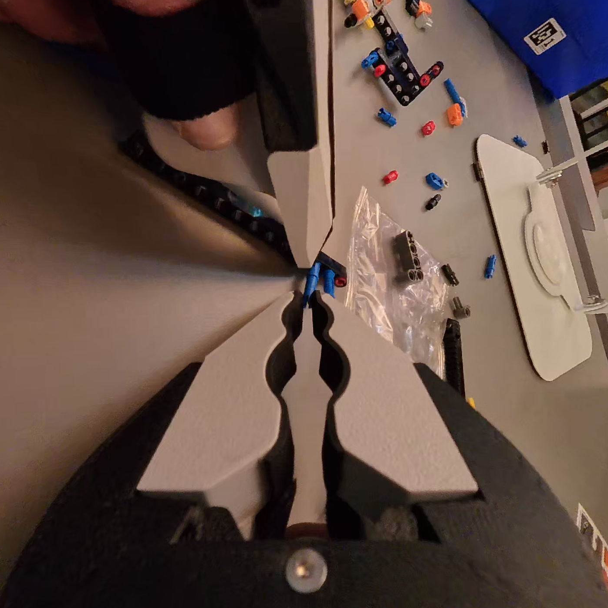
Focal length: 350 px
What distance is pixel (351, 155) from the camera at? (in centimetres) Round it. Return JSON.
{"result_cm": 21}
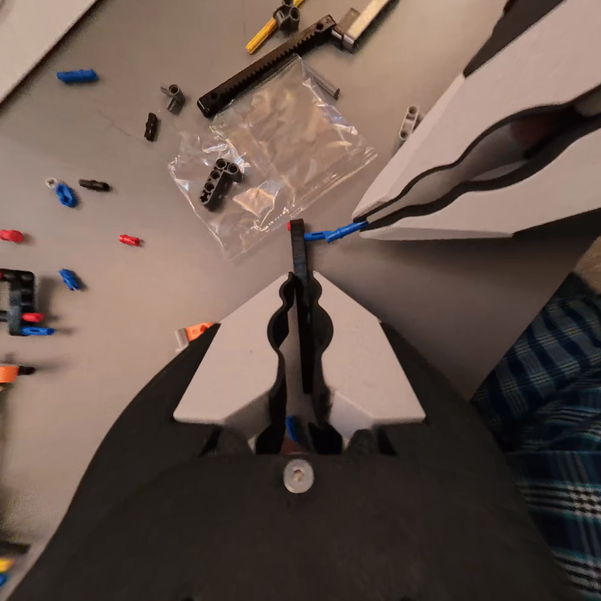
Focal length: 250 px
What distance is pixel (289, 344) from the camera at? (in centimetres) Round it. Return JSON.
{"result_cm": 15}
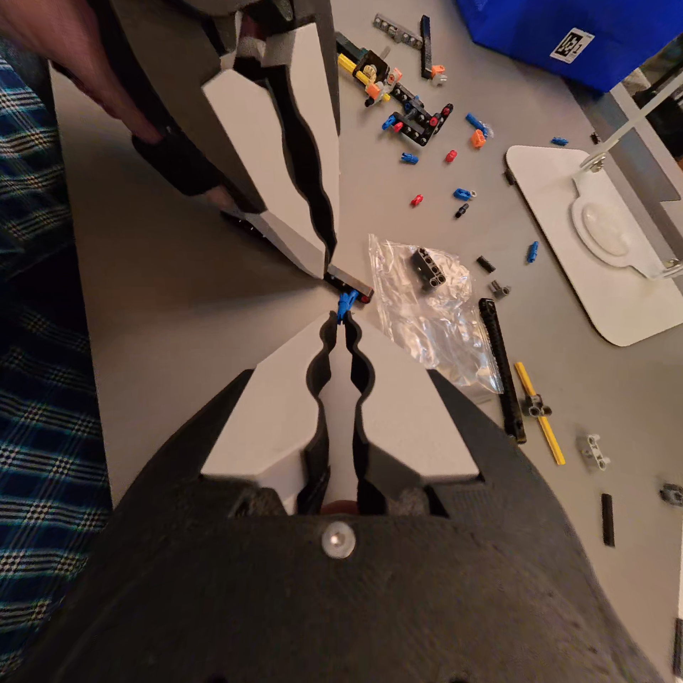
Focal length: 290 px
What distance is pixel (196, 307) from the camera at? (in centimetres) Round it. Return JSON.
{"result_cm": 15}
